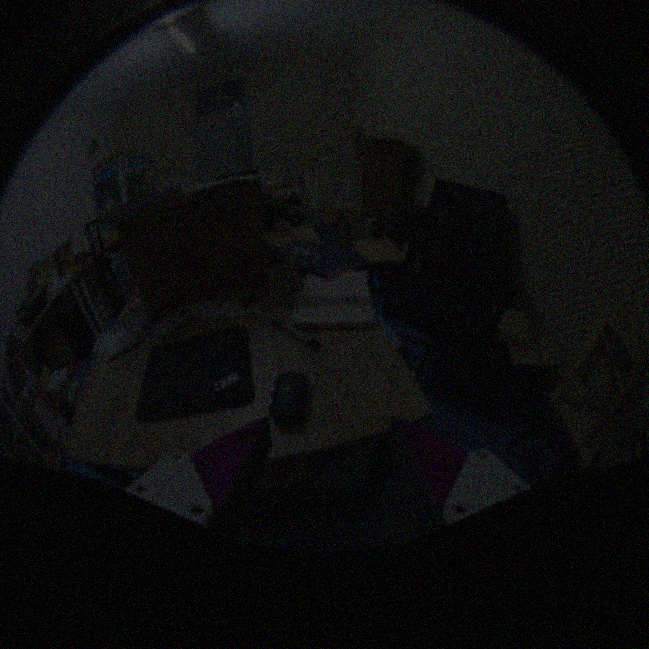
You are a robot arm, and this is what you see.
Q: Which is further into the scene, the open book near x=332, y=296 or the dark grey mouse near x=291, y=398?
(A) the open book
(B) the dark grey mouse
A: (A) the open book
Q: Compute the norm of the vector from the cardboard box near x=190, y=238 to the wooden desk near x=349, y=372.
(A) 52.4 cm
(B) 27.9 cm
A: (A) 52.4 cm
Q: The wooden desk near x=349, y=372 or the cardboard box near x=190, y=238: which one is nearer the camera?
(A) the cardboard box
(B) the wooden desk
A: (B) the wooden desk
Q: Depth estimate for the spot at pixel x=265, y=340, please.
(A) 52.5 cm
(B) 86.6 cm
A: (A) 52.5 cm
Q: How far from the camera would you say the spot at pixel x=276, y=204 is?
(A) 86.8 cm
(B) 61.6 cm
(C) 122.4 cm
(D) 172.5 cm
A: (C) 122.4 cm
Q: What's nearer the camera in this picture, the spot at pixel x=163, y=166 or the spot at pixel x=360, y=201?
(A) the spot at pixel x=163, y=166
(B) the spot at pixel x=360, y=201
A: (B) the spot at pixel x=360, y=201
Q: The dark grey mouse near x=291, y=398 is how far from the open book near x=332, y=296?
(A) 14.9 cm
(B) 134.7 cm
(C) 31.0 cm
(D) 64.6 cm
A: (C) 31.0 cm
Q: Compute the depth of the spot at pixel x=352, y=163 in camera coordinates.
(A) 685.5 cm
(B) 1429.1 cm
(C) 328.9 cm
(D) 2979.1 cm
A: (C) 328.9 cm
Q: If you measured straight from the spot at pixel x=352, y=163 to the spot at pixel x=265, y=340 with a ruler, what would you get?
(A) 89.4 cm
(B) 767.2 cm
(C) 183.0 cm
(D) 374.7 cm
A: (D) 374.7 cm
